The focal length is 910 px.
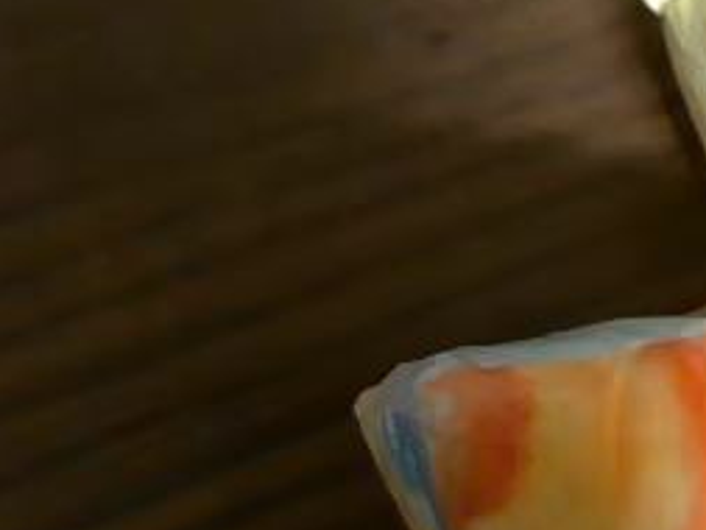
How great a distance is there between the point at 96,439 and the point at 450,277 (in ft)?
0.14

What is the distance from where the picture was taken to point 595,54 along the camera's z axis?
0.11 m

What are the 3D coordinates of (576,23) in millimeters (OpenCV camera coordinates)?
(28, -30, 113)

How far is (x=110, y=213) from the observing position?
106 mm

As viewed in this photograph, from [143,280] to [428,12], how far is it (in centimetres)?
4.4

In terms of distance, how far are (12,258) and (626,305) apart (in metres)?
0.07

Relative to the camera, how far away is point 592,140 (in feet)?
0.37

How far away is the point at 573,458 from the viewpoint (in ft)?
0.24

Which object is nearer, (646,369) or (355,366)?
(646,369)

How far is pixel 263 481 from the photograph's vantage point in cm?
10.5

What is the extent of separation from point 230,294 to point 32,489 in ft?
0.09

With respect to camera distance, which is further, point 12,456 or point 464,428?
point 12,456

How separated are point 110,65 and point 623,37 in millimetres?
59

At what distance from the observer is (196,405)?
4.13 inches

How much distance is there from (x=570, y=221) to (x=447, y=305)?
1.9 cm

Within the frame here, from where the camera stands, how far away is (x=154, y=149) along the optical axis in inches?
4.20

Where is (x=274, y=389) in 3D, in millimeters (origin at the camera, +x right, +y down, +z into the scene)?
(-8, 14, 106)

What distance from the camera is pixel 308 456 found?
106mm

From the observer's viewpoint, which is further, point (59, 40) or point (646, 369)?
point (59, 40)

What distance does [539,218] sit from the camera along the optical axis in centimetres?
11.0

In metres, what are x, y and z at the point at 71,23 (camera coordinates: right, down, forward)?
(-0.028, -0.025, 0.106)
